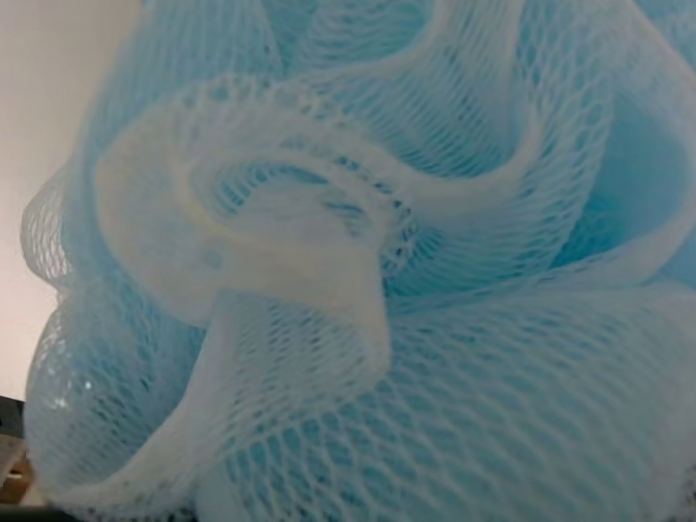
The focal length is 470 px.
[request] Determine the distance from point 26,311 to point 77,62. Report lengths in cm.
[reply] About 12.8cm.
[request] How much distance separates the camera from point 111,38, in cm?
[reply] About 11.0cm.
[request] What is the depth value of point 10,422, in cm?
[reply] About 46.0cm.
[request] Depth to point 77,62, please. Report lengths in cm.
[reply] About 11.6cm.
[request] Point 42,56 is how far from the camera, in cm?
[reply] About 11.6cm.
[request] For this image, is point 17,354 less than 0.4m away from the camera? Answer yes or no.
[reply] Yes.
